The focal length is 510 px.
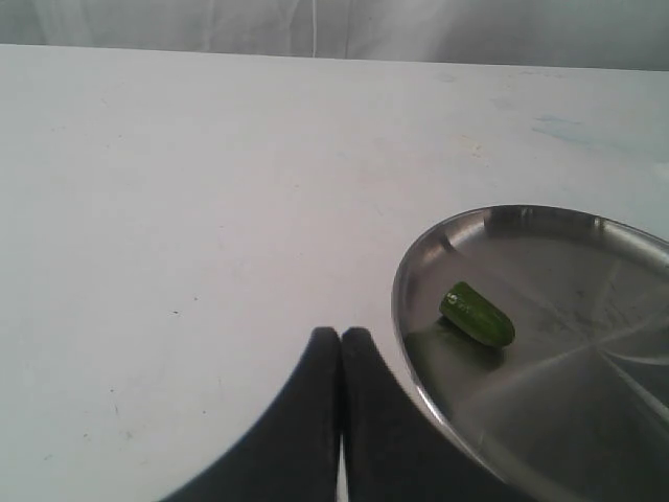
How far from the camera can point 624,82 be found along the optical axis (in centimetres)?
74.4

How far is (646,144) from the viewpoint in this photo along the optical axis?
57.5cm

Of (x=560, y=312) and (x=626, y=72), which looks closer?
(x=560, y=312)

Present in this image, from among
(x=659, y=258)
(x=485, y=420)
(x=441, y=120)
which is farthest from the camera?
(x=441, y=120)

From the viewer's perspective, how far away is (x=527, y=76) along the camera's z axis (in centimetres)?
73.3

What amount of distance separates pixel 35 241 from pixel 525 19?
66.2 centimetres

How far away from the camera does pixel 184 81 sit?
0.626 meters

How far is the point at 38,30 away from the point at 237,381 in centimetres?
64.0

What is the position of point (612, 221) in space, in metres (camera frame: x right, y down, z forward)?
(0.224, -0.005, 0.417)

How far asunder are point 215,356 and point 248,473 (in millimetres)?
241

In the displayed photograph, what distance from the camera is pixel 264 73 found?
66.9cm

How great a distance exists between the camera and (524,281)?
1.213 feet

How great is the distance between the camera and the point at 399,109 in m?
0.605

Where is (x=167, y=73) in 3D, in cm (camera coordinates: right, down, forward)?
(-20.5, -19.1, 64.1)

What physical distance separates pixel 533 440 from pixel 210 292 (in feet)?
0.679

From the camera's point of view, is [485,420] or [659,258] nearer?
[485,420]

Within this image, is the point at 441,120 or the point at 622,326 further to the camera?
the point at 441,120

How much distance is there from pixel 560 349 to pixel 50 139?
0.461 m

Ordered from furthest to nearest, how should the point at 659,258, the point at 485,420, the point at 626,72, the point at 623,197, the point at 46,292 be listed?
1. the point at 626,72
2. the point at 623,197
3. the point at 659,258
4. the point at 46,292
5. the point at 485,420

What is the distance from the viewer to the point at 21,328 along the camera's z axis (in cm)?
30.1

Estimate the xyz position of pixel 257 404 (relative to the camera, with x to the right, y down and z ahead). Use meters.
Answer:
(-0.040, 0.093, 0.271)

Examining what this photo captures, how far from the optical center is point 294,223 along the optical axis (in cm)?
40.4

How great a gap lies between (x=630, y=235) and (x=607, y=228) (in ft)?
0.055
